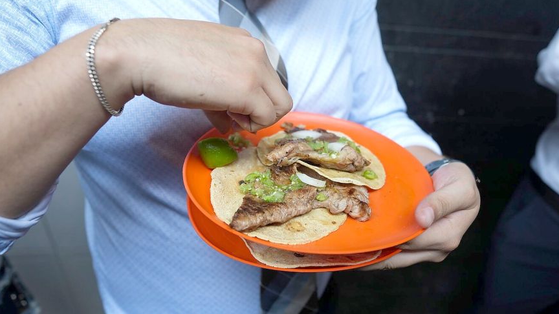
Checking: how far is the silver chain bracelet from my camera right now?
around 31.7 cm
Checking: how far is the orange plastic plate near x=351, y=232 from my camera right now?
around 40.2 cm
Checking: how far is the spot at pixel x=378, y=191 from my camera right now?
around 46.0 cm
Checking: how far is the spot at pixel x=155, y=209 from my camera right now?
around 49.0 cm
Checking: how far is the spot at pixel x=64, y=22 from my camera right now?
around 42.6 cm
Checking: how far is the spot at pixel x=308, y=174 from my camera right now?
around 47.1 cm
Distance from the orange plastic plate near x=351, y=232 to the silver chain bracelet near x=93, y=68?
around 25.3 cm
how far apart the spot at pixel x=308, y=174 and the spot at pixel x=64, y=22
around 28.0 cm
